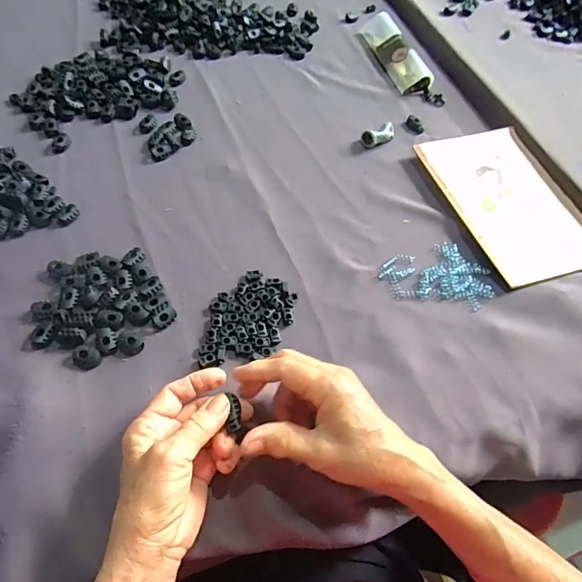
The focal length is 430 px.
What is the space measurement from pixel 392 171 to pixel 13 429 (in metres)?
0.460

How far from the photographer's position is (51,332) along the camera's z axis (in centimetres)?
36.0

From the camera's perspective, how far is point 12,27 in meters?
0.595

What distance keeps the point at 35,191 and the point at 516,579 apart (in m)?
0.521

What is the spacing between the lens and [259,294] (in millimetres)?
401

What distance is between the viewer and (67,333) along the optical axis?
1.172 ft

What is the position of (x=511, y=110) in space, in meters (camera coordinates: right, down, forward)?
(0.286, -0.233, 0.571)

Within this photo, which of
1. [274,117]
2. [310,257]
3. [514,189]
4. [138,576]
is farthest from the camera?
[274,117]

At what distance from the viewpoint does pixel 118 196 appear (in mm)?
452

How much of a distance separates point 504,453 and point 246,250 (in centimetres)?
29.8

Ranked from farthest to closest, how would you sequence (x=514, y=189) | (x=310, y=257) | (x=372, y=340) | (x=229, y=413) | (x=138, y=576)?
(x=514, y=189)
(x=310, y=257)
(x=372, y=340)
(x=229, y=413)
(x=138, y=576)

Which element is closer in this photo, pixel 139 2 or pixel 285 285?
pixel 285 285

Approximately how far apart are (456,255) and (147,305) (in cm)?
31.1

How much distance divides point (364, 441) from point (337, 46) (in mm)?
597

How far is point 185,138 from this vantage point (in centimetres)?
50.4

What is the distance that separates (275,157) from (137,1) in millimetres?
354

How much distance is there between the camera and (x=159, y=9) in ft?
2.017

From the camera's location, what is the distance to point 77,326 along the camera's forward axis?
360 mm

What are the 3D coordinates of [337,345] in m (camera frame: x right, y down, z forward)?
(0.042, 0.049, 0.387)

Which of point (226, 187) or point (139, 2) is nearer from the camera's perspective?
point (226, 187)

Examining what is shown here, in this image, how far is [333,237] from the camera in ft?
1.495

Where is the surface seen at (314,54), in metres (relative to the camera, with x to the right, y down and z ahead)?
(0.034, -0.345, 0.643)

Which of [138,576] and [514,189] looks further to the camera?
[514,189]
